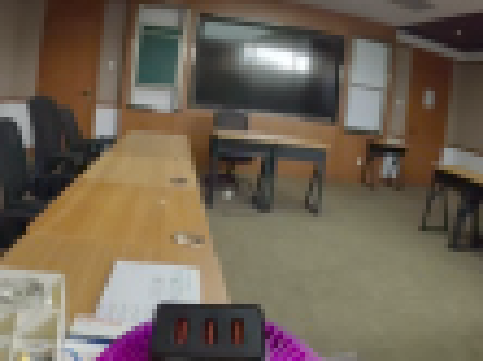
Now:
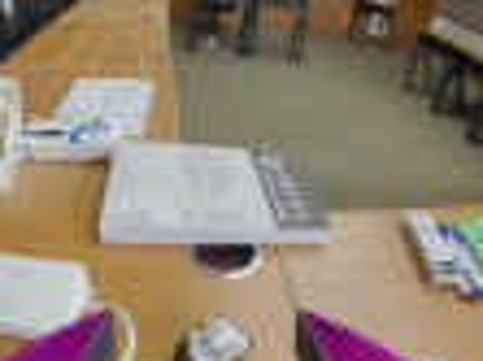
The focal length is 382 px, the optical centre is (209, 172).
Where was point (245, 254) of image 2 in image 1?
out of view
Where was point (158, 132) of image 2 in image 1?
hidden
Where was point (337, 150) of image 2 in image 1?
[362, 304]
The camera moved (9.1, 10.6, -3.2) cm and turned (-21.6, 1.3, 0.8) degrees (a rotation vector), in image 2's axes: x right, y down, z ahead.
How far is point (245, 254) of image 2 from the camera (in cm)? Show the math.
Match in image 1: out of view, so can't triangulate
Depth by eye ≈ 44.1 cm
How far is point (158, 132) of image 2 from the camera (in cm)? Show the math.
Match in image 1: hidden, so can't triangulate
Depth by eye ≈ 67.8 cm
